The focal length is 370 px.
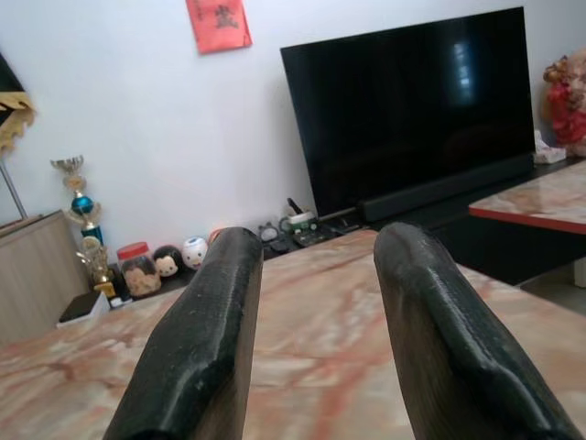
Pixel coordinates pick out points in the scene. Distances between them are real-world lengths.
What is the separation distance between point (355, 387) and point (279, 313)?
20.2cm

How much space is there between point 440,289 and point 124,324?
2.228 feet

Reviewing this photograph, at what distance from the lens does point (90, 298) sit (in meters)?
1.086

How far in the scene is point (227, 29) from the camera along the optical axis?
1331 mm

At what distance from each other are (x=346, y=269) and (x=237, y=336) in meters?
0.592

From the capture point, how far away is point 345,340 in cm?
43.9

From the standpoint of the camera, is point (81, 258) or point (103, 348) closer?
point (103, 348)

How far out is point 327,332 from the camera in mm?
465

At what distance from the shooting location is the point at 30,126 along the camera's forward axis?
3.977 ft

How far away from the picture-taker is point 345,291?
56.1cm

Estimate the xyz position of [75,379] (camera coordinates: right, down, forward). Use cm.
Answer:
(-30.4, 22.1, 49.8)

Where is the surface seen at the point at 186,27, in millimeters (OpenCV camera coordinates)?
(-392, -682, 1291)

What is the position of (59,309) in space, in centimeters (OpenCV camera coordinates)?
(-65.6, 24.9, 100.4)

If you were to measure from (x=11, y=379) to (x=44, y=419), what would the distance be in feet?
0.562

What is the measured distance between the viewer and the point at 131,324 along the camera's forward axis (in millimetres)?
629

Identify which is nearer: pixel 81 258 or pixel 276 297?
pixel 276 297

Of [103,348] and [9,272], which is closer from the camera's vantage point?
[103,348]

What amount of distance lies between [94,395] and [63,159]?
1064 millimetres

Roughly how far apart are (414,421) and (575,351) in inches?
14.15

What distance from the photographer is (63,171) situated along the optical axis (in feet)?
4.042

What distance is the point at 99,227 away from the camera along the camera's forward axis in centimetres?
131.2

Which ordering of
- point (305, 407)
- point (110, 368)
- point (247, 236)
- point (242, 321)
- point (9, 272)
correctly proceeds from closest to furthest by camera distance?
point (242, 321)
point (247, 236)
point (305, 407)
point (110, 368)
point (9, 272)

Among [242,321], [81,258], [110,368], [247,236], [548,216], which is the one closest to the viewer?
[242,321]
